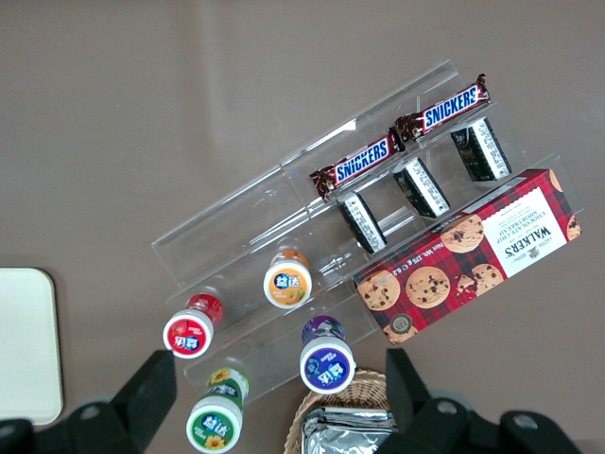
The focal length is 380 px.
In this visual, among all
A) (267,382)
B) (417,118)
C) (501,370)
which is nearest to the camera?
(417,118)

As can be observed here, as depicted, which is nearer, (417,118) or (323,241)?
(417,118)

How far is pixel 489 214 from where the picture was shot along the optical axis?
1.322 feet

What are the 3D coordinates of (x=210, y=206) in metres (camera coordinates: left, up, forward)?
(0.148, 0.027, 0.568)

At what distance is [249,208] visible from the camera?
57.0cm

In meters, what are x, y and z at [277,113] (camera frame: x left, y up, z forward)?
(0.046, 0.164, 0.556)

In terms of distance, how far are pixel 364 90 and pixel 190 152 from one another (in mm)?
274

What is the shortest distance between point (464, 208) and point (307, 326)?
231 mm

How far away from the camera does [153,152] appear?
559mm

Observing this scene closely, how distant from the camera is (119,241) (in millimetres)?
575

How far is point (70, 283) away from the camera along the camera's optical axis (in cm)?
58.4

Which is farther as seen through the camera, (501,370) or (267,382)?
(501,370)

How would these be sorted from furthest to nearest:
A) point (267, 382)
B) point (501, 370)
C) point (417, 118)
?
point (501, 370)
point (267, 382)
point (417, 118)

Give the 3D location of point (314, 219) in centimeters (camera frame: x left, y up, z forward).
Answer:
(-0.9, 0.7, 57.5)

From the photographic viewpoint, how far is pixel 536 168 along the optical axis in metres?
0.425

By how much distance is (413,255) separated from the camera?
16.43 inches

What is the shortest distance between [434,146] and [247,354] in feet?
1.291

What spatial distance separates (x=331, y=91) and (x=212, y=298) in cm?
34.2

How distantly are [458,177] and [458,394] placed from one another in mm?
367

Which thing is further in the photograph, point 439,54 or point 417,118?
point 439,54

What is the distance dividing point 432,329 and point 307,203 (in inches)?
11.05

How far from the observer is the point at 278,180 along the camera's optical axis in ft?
1.853

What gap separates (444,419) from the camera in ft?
0.318
